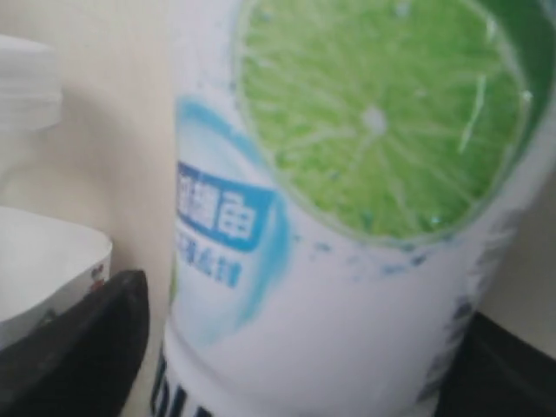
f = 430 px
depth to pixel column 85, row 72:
13.1 cm
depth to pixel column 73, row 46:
13.0 cm
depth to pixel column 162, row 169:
13.3 cm
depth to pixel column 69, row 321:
8.6 cm
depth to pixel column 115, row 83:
13.0 cm
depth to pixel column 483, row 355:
7.9 cm
